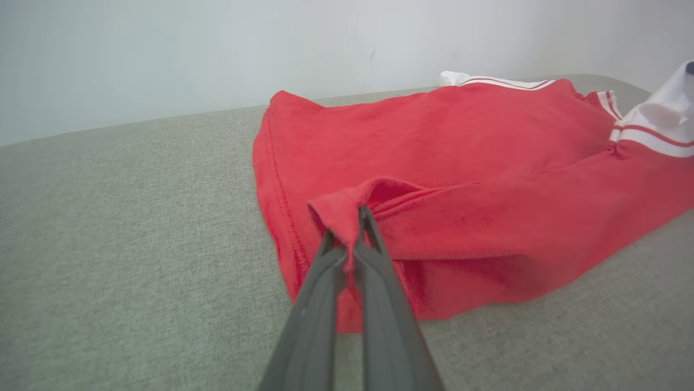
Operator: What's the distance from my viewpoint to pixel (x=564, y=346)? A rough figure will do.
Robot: 133mm
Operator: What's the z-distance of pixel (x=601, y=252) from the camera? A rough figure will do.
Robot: 170mm
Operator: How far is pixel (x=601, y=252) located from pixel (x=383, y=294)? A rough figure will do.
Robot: 191mm
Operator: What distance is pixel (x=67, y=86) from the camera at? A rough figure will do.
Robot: 336mm
